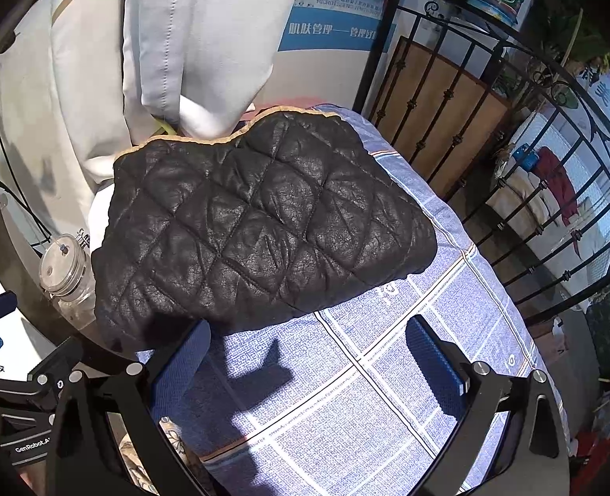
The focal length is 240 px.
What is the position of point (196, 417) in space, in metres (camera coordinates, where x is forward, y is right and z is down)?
(0.214, -0.130, 0.202)

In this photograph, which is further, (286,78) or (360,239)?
(286,78)

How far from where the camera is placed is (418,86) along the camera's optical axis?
2.230ft

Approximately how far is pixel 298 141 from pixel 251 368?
0.281 metres

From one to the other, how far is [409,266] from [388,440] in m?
0.246

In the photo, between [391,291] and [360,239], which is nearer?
[360,239]

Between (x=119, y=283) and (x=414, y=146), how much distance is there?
3.399 feet

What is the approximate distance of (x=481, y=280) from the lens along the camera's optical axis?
40.3 cm

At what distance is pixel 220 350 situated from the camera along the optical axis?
0.264m

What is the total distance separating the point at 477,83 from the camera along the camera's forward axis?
1.611ft

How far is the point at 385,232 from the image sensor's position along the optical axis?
267mm

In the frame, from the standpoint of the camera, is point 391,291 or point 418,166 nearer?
point 391,291

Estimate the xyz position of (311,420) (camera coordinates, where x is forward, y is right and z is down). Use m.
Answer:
(0.243, 0.007, 0.212)

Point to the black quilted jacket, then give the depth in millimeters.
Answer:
[260,228], 241 millimeters

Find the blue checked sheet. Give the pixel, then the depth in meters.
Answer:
(407, 386), 0.283 meters

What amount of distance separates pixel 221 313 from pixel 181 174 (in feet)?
0.540

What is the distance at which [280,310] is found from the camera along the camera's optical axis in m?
0.243

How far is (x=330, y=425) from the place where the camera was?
0.796ft

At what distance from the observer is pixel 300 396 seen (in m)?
0.257
